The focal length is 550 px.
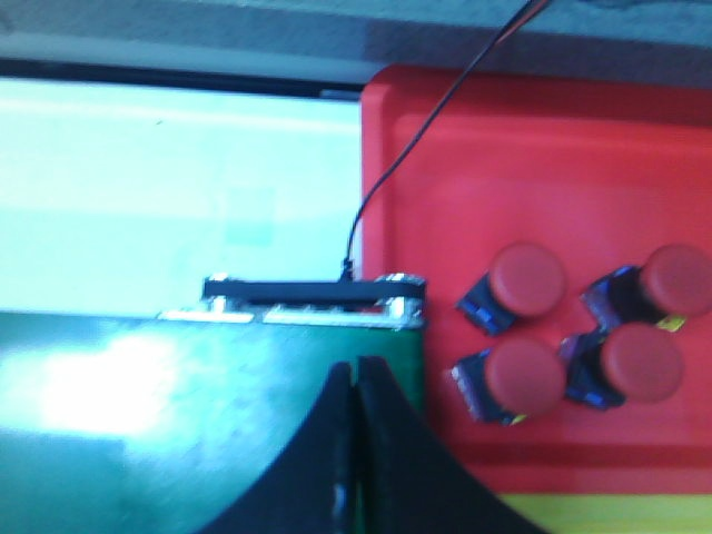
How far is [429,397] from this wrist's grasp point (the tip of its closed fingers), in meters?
0.217

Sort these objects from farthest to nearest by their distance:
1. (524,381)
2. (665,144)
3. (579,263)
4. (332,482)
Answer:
1. (665,144)
2. (579,263)
3. (524,381)
4. (332,482)

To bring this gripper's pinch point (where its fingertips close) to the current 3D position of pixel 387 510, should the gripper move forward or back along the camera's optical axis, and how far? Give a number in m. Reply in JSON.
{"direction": "back", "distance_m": 0.051}

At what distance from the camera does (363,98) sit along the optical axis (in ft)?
1.139

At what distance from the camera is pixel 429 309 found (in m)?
0.338

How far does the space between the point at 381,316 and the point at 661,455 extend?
0.184 meters

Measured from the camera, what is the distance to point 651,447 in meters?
0.317

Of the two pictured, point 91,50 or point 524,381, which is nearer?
point 524,381

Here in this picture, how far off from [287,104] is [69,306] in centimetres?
18.9

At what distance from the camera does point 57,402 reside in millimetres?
246

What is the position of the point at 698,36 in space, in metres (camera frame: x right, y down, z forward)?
(0.187, -0.118, 0.298)

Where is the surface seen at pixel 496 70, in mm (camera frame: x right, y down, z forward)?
(87, -111, 333)

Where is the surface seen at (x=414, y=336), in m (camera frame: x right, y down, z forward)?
(0.030, 0.040, 0.265)

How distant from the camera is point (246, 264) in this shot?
34.2cm

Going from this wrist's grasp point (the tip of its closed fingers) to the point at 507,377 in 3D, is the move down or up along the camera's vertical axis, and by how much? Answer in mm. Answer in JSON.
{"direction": "down", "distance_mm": 25}

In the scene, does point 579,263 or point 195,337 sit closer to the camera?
point 195,337

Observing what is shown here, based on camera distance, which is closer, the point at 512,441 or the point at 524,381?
the point at 524,381

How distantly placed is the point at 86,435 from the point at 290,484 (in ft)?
0.690

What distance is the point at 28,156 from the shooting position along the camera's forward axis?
357 mm

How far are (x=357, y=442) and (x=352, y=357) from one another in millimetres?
167

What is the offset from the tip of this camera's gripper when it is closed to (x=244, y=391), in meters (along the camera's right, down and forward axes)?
(-0.053, 0.031, 0.136)

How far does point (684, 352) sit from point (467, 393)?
141mm

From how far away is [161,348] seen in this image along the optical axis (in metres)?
0.255

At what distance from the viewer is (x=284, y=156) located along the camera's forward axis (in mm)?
365

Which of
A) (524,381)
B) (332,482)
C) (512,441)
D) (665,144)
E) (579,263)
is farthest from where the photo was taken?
(665,144)

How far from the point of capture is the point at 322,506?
0.215 feet

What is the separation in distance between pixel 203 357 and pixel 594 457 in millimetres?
220
